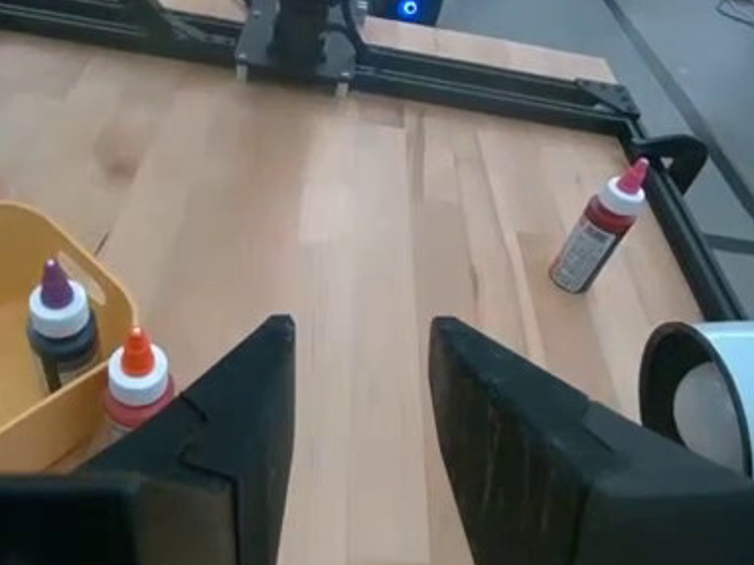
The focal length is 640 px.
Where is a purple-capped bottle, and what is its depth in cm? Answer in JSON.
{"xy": [58, 324], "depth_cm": 31.4}
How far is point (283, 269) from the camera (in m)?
0.49
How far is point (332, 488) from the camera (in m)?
0.36
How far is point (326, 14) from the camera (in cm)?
64.7
